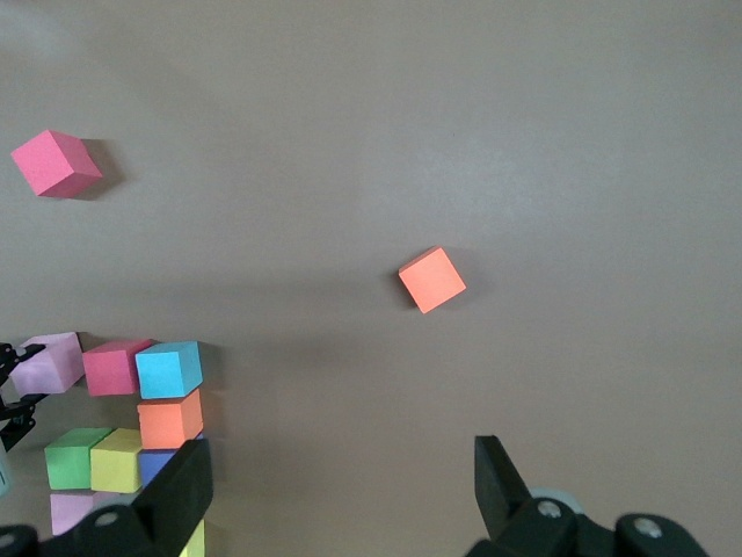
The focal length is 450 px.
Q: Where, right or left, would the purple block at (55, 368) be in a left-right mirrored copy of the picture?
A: Right.
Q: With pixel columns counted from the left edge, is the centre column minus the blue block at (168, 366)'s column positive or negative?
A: Positive.
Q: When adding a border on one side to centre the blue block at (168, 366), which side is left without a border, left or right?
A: Right.
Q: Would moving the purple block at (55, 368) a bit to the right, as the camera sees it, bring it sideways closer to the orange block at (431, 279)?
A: Yes.
